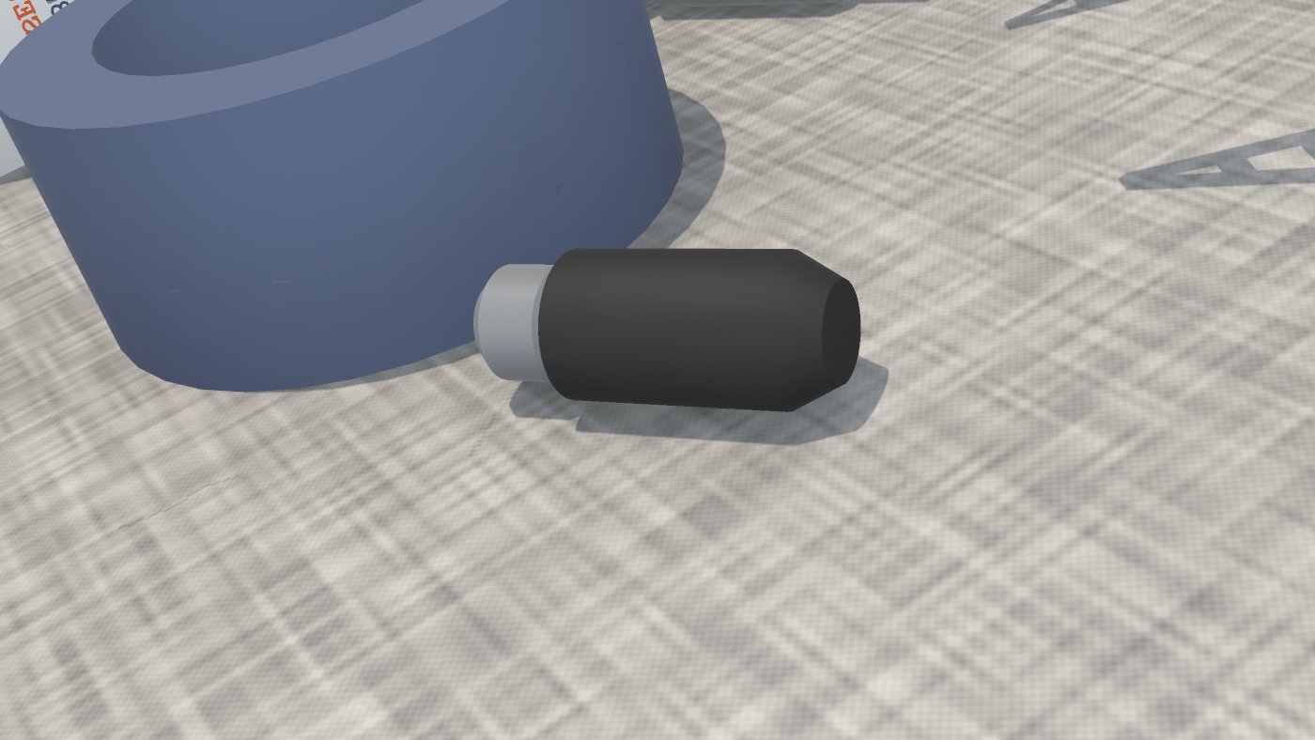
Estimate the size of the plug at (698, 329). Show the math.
Physical size ≈ 5.4 cm
Opposite edges: (473, 328), (859, 331)
Size in the image = sqrt((859 - 473)^2 + (331 - 328)^2) = 386 px
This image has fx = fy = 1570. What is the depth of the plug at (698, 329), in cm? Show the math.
Distance from the camera = focal length * physical size / size in the image = 1570 * 5.4 / 386 = 22.0 cm
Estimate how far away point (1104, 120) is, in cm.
25.9
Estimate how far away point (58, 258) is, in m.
0.320
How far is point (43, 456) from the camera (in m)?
0.254
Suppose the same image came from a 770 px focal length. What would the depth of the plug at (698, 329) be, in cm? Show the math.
Distance from the camera = focal length * physical size / size in the image = 770 * 5.4 / 386 = 10.8 cm
